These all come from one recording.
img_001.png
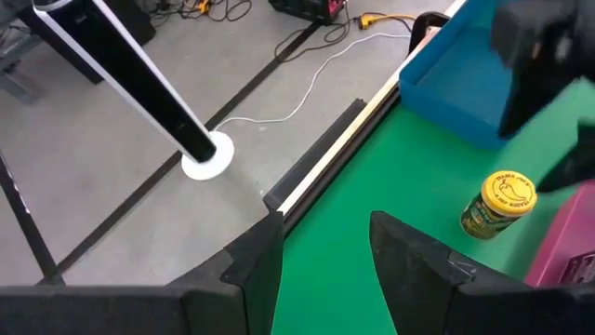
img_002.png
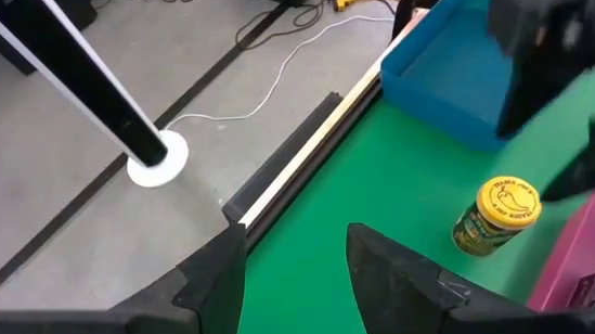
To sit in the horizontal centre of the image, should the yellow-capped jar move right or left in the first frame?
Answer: Left
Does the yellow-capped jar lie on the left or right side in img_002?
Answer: Right
